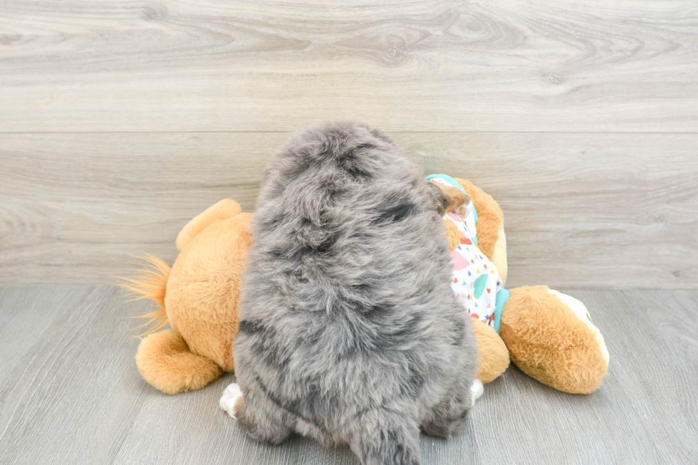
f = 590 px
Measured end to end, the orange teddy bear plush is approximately 45.3 cm.
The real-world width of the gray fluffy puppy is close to 16.1 cm.
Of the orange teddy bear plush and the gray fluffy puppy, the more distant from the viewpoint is the orange teddy bear plush.
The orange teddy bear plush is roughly 28.2 cm across.
